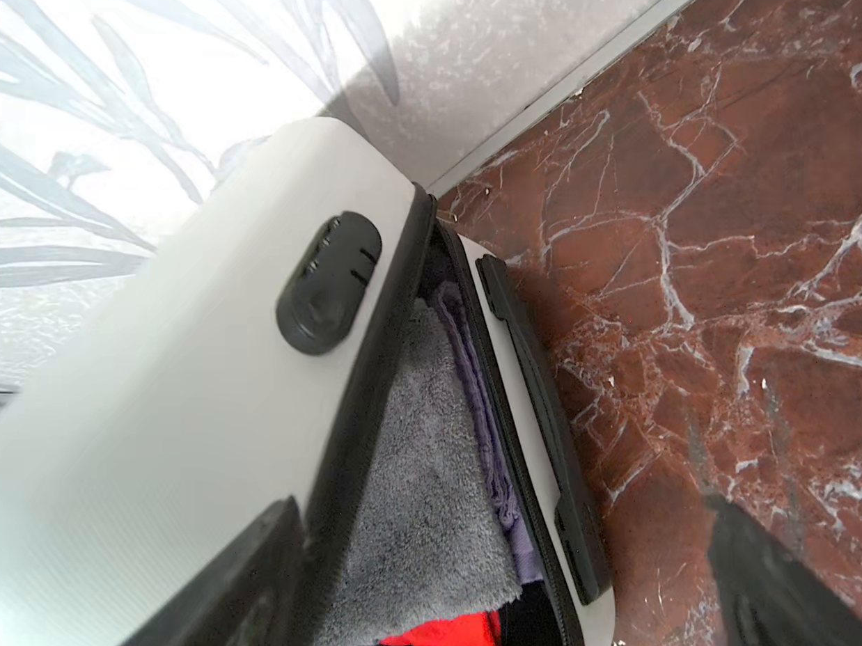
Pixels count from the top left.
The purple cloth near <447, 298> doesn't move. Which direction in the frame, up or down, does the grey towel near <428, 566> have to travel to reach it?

Up

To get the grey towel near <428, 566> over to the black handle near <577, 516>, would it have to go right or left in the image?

Right

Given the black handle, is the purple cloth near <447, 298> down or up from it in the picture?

Up

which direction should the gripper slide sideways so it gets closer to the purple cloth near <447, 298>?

Left

